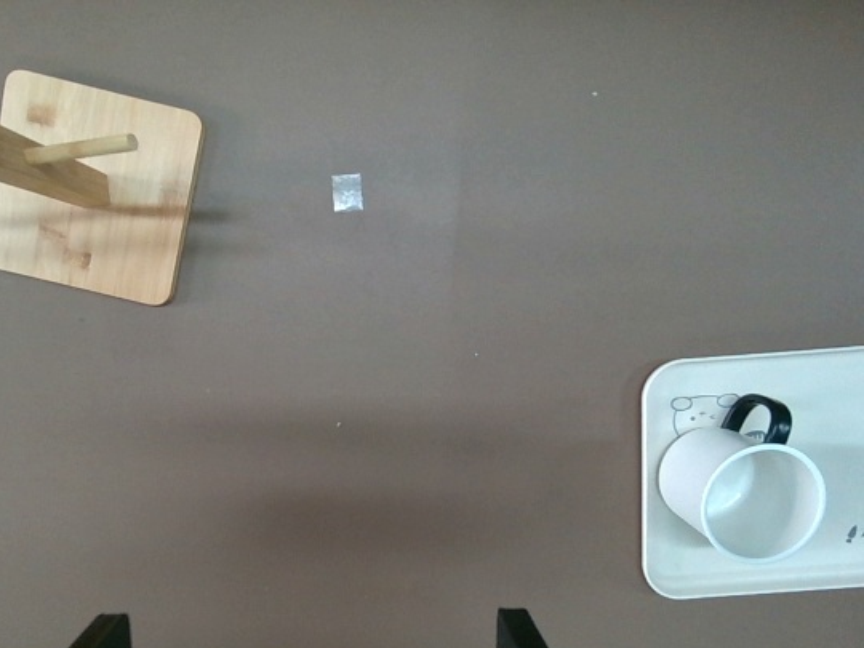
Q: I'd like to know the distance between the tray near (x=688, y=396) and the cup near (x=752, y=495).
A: About 0.107 m, straight-line.
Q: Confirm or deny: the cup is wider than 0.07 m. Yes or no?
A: Yes
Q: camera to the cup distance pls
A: Somewhere near 0.543 m.
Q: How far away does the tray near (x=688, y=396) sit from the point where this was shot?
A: Estimated at 0.536 m.
